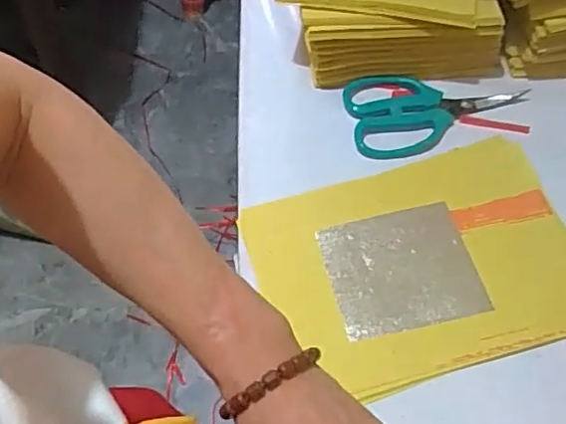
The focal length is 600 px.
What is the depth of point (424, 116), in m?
0.495
